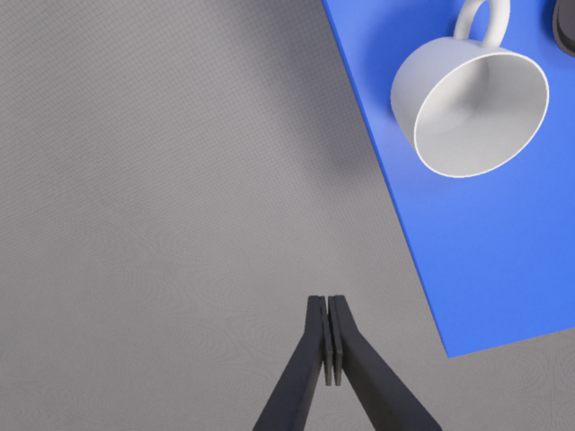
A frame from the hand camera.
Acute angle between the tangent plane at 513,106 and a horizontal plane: 88 degrees
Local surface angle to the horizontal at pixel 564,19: 0 degrees
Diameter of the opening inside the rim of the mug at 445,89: 84 mm
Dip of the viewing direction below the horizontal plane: 53 degrees
